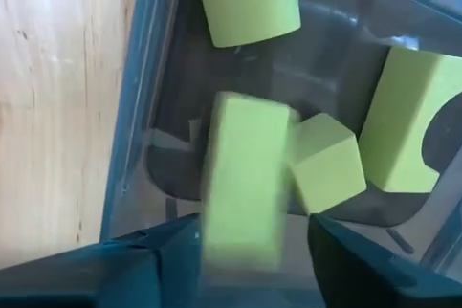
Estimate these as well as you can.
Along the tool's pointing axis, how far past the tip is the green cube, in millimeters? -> roughly 26 mm
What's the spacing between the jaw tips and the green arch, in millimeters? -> roughly 82 mm
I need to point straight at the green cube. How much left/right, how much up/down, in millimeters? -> right by 32 mm; up by 12 mm
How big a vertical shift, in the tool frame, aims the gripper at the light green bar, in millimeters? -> up by 14 mm
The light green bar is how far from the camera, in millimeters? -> roughly 115 mm
